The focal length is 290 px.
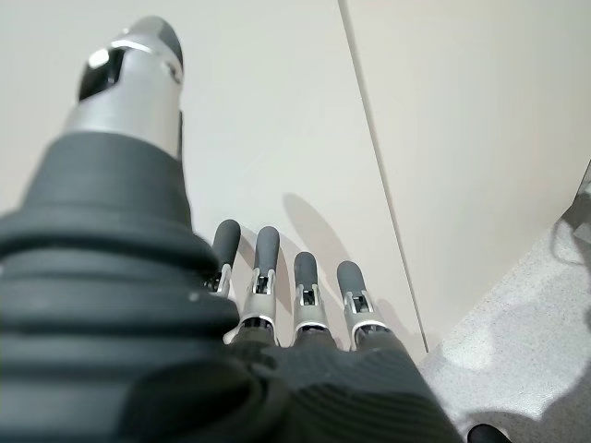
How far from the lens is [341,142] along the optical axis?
182mm

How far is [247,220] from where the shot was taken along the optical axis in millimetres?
170

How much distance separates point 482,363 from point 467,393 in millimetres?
58

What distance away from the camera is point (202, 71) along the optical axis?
12.3 centimetres

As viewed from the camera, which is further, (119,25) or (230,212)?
(230,212)

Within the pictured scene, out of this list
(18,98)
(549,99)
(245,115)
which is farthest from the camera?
(549,99)

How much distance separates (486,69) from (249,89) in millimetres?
198

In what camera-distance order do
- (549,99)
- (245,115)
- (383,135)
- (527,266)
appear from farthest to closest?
1. (527,266)
2. (549,99)
3. (383,135)
4. (245,115)

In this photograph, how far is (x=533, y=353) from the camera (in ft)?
1.601

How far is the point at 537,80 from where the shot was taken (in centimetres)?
26.9

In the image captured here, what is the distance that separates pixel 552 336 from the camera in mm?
491

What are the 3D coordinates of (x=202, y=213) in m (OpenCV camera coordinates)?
(-0.039, 0.006, 0.152)

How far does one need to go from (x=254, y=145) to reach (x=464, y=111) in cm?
18.5

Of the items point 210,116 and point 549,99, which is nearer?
point 210,116

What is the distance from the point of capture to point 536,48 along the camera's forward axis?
244 mm

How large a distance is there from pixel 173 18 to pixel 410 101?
0.510 feet

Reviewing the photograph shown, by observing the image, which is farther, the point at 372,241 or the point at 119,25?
the point at 372,241

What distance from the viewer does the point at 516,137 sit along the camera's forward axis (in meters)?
0.296

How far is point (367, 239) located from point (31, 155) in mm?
223

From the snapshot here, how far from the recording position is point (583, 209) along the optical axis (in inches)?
22.43

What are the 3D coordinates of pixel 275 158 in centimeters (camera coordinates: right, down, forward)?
(0.0, -2.5, 16.1)

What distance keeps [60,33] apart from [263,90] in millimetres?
79

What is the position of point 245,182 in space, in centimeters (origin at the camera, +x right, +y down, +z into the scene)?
(-1.7, -1.1, 15.7)
